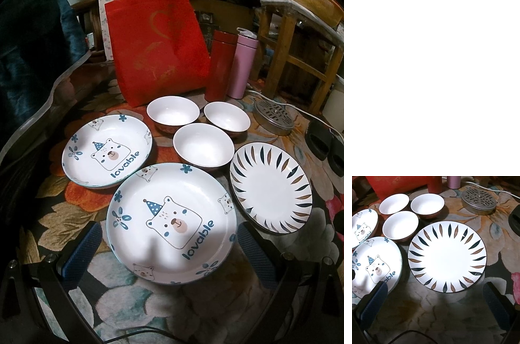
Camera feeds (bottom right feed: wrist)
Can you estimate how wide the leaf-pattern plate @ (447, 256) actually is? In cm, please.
20.0 cm

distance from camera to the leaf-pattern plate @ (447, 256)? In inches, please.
11.9 in from the camera.

